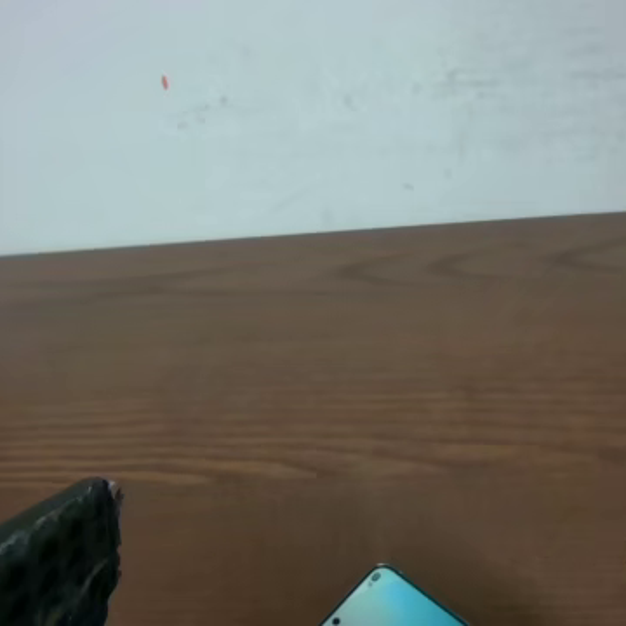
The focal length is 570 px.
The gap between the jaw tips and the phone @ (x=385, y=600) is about 17.7 cm.
